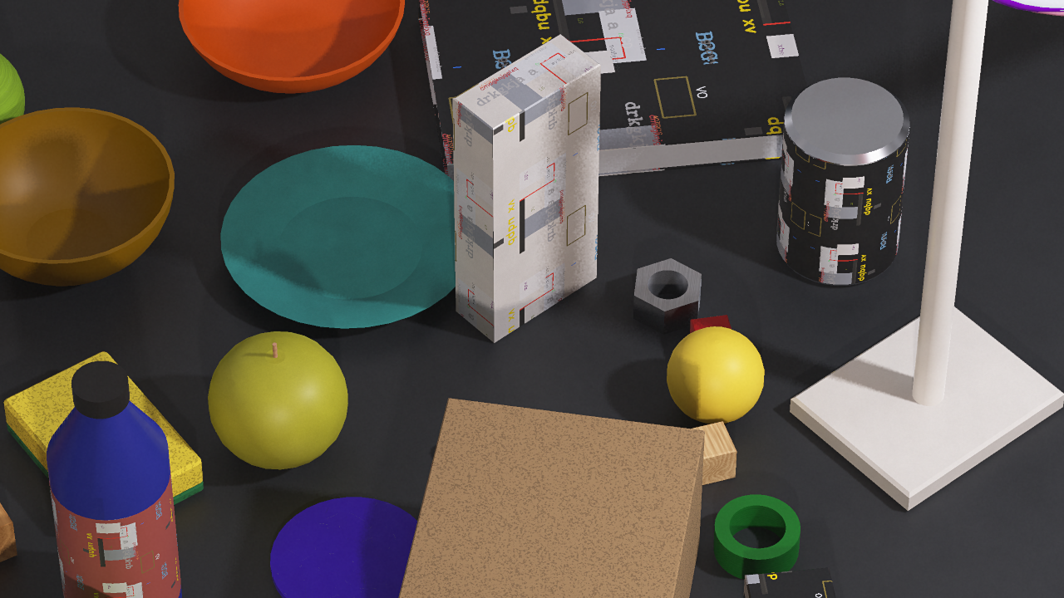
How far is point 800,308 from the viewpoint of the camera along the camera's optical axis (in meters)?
2.45

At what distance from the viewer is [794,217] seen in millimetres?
2435

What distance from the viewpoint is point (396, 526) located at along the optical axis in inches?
91.48

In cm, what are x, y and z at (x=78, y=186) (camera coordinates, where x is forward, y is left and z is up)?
(250.7, 27.8, 6.9)

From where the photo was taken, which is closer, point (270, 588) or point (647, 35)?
point (270, 588)

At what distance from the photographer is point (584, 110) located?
235.4cm

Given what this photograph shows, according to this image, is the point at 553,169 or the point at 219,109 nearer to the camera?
the point at 553,169

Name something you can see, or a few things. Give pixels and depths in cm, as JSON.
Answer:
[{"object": "nut", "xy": [667, 283], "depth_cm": 245.1}, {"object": "ball", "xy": [715, 374], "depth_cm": 234.4}]

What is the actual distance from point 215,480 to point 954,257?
44.3 centimetres

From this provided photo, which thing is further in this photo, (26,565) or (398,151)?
(398,151)

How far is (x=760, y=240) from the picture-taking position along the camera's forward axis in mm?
2489

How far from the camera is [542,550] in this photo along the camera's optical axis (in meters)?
2.19

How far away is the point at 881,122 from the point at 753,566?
0.945 feet

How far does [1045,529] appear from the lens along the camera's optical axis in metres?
2.33

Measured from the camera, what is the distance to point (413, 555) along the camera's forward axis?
7.175ft

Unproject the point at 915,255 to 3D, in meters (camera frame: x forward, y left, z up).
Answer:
(2.480, -0.233, 0.026)

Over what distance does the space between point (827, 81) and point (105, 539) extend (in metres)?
0.53

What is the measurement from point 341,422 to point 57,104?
1.172 feet
